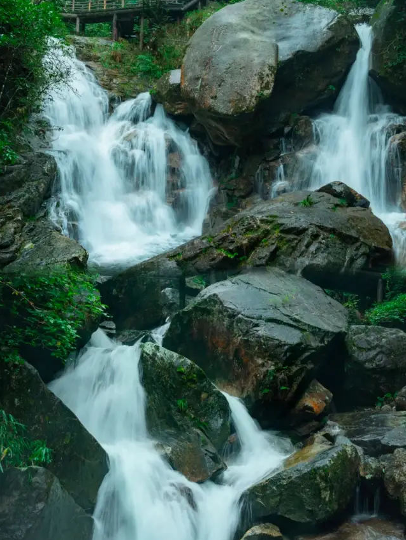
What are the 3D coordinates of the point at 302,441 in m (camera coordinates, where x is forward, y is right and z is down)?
(6.54, 1.28, 2.21)

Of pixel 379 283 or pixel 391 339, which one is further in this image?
pixel 379 283

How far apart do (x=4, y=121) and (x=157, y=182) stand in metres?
5.07

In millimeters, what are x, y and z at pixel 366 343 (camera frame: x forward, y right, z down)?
(7255, 2338, 1050)

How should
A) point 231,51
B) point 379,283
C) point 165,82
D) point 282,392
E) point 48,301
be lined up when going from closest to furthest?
point 48,301, point 282,392, point 379,283, point 231,51, point 165,82

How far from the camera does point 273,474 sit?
17.0ft

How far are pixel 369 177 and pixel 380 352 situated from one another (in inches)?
261

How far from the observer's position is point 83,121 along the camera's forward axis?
15.4 m

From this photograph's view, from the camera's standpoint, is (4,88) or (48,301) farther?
(4,88)

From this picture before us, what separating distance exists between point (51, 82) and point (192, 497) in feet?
37.3

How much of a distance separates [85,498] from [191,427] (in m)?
1.53

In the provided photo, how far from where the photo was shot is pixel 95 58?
18.7 m

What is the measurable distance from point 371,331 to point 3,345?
503cm

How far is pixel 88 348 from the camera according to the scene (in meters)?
7.39

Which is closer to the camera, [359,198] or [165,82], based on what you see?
[359,198]

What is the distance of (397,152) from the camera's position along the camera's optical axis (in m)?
12.3

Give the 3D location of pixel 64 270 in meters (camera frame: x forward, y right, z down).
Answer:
(6.13, -1.68, 0.00)

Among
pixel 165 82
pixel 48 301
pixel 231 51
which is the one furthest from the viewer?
pixel 165 82

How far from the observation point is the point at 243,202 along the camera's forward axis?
13.3m

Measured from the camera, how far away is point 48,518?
4265 mm

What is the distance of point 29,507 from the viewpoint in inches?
164

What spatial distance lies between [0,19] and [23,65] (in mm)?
1981

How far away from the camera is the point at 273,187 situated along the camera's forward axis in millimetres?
13079
